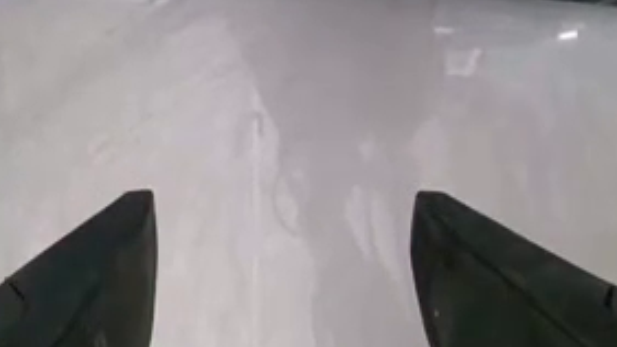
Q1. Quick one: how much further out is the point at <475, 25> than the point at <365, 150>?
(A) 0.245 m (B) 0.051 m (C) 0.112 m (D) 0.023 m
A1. C

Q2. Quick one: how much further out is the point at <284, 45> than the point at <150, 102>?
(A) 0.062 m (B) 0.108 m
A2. A

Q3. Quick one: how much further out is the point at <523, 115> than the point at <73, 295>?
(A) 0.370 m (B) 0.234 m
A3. A

